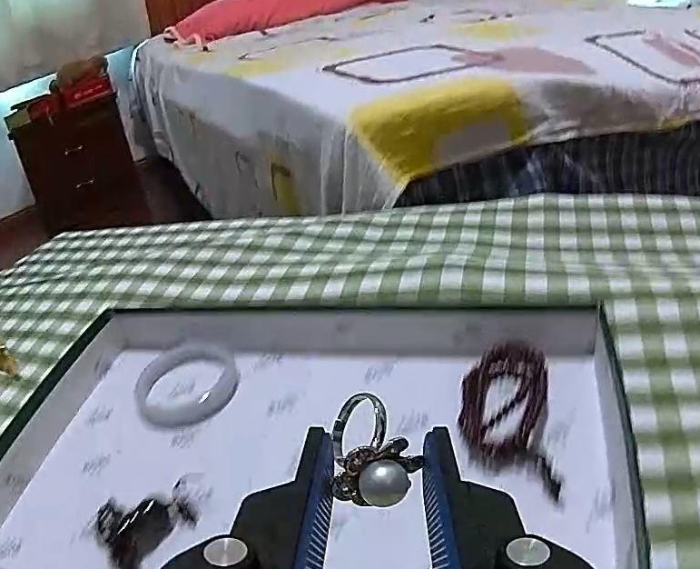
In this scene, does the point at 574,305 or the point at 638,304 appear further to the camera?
the point at 638,304

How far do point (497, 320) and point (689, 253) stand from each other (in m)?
0.230

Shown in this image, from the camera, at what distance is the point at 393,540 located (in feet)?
0.750

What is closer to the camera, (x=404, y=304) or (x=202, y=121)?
(x=404, y=304)

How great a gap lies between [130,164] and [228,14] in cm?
71.1

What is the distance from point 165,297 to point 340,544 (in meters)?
0.287

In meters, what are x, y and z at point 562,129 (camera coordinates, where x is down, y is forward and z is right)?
(-0.200, 0.660, 0.269)

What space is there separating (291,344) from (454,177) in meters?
0.355

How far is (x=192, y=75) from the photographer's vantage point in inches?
48.99

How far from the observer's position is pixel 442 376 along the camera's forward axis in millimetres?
313

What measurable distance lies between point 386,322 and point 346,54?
71.0cm

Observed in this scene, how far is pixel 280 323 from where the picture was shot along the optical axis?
347 millimetres

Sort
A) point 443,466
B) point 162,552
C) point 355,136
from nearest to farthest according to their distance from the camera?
point 443,466 < point 162,552 < point 355,136

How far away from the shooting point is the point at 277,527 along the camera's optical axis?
0.273ft

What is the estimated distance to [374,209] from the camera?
57.9 cm

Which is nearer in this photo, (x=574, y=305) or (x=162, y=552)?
(x=162, y=552)

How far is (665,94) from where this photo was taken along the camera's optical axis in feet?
2.436

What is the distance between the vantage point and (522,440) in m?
0.253

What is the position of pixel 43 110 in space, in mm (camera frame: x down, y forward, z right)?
(-686, 1880, -1204)

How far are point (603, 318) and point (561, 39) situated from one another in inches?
32.31

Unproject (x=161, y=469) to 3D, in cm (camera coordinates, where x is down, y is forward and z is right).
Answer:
(10.1, 28.7, -10.6)

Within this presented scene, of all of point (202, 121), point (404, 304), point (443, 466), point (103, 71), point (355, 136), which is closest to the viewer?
point (443, 466)

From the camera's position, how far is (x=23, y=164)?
6.239 feet
